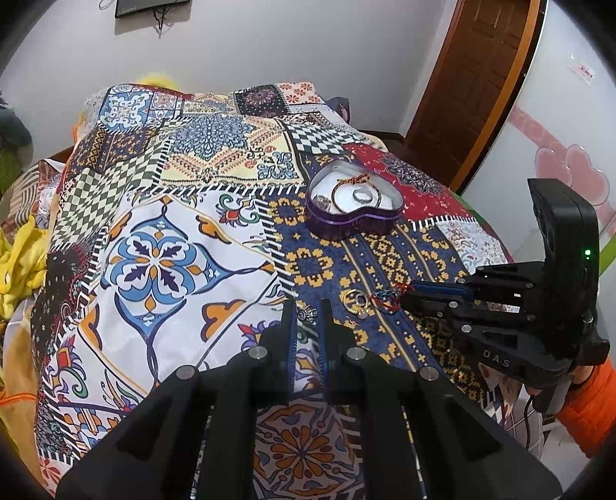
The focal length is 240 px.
extra camera distance point (377, 91) compared to point (365, 347): 1363 millimetres
3D dist point (247, 226) to point (377, 91): 1879 millimetres
d(point (318, 382), point (472, 152)): 1262 millimetres
